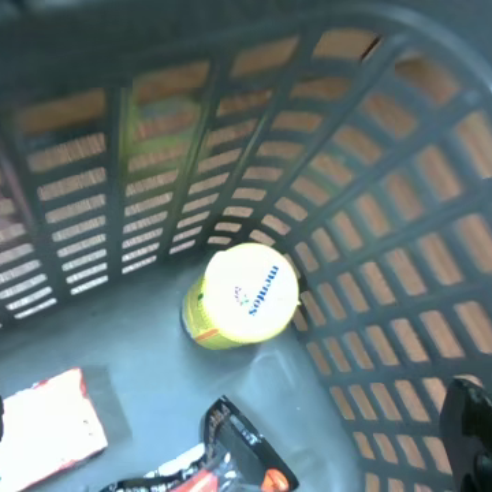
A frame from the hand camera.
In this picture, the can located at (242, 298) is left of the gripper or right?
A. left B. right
B
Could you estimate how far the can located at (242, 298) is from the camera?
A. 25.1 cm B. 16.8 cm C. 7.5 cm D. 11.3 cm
A
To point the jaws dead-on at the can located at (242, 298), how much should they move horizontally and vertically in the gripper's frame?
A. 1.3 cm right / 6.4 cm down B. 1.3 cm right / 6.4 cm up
A
